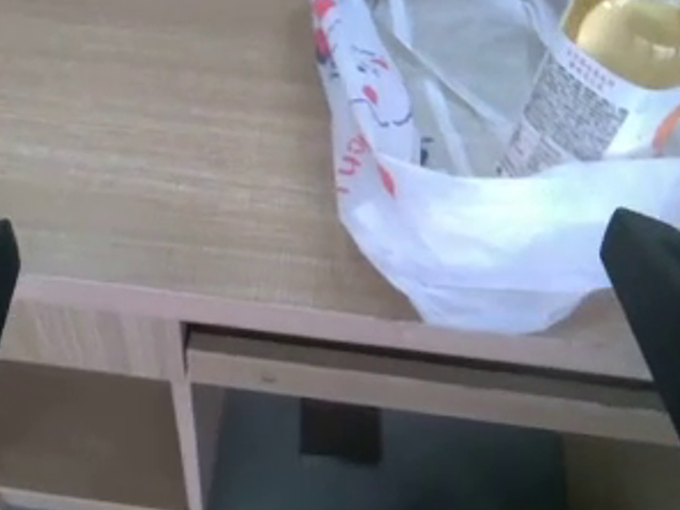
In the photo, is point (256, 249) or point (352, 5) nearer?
point (256, 249)

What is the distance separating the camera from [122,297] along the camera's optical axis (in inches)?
15.31

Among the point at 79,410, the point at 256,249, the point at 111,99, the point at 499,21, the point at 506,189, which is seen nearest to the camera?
the point at 506,189

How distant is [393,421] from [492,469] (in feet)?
0.506

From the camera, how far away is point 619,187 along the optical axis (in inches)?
13.86

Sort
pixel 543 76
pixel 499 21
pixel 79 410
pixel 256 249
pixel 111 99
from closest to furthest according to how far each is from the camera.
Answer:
1. pixel 543 76
2. pixel 256 249
3. pixel 111 99
4. pixel 499 21
5. pixel 79 410

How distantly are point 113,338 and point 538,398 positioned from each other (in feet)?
0.910

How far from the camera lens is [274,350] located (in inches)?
19.18

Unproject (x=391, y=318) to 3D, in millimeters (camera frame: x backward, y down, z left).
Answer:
(-396, 33, -26)

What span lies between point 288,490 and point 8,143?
754 millimetres

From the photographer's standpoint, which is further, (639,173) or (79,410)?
(79,410)

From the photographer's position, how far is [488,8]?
0.531m

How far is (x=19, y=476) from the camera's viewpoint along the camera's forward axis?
888mm

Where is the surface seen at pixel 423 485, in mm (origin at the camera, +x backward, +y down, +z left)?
(-1090, 330, -117)

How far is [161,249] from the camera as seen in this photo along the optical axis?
400mm

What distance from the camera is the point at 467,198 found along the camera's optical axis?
1.102 feet

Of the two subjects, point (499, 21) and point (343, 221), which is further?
point (499, 21)

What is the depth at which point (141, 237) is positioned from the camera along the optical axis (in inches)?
15.80

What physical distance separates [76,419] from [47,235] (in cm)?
61.3

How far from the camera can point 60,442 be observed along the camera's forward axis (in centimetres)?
91.7

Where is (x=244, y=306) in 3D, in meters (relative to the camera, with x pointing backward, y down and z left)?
(-0.393, 0.027, 0.050)

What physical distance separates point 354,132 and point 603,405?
25.8cm

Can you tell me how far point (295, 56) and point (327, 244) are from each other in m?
0.153
